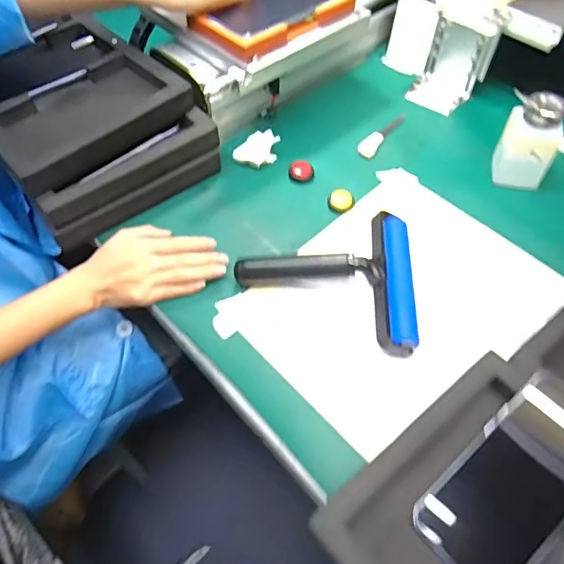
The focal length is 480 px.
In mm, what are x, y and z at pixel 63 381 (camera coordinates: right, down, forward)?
(-264, 120, 576)

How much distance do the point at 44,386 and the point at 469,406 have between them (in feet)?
1.52

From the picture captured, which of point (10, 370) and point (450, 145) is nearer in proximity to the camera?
point (10, 370)

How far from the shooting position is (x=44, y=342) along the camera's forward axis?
56.4cm

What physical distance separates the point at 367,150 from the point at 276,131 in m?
0.12

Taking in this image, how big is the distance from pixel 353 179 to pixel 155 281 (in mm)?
281

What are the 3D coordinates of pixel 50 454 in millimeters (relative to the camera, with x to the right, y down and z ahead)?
(-297, 221, 615)

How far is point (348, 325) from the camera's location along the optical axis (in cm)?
49.8

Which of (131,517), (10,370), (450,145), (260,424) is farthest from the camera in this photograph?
(131,517)

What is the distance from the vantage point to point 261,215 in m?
0.58

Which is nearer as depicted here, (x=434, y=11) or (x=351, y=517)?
(x=351, y=517)

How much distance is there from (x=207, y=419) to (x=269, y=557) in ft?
0.98

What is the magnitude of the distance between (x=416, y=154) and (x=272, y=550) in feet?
2.67

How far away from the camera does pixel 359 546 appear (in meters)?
0.36

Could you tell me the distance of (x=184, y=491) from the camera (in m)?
1.02

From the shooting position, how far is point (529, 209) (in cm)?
61.8

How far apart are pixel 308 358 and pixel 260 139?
1.010 ft

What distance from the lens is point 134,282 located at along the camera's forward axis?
49.2 centimetres

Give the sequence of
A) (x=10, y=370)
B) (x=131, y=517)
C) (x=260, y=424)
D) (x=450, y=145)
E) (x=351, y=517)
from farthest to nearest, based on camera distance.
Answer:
(x=131, y=517) > (x=450, y=145) > (x=10, y=370) > (x=260, y=424) > (x=351, y=517)

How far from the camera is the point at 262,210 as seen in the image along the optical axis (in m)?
0.59

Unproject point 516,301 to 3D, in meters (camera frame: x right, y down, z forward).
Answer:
(0.233, 0.019, 0.496)

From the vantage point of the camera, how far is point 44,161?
50.2 centimetres

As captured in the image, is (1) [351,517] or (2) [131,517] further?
(2) [131,517]
